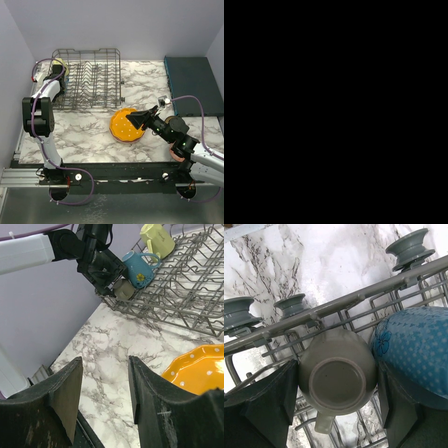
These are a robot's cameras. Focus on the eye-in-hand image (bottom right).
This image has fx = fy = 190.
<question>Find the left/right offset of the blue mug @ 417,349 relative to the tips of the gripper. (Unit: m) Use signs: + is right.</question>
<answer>0.051</answer>
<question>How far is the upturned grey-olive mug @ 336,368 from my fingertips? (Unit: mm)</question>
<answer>26</answer>
